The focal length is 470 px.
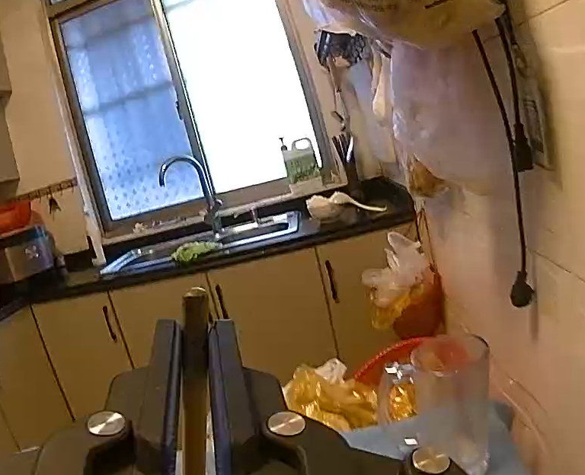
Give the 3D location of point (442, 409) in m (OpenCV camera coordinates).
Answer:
(0.154, 0.167, 0.424)

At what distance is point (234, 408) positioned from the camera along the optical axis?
0.090 m

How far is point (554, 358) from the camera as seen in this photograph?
587 mm

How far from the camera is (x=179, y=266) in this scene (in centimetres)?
152.6

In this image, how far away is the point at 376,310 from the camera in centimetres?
131.7

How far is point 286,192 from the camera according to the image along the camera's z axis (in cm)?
210.5

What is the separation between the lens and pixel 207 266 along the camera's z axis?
4.997 ft

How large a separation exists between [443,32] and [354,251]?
103.2 centimetres

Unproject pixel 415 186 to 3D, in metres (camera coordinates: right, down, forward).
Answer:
(0.298, -0.116, 1.094)

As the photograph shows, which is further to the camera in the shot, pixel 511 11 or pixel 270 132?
pixel 270 132

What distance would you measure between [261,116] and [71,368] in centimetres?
136.3

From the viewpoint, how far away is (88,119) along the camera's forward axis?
2135 millimetres

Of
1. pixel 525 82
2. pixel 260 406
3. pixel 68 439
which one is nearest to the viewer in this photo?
pixel 68 439

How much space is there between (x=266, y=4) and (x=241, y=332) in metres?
1.456

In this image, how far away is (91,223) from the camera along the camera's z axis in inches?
72.62

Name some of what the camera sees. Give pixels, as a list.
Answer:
- glass jug (448, 396)

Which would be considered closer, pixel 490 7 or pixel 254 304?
pixel 490 7

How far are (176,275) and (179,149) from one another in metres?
0.832
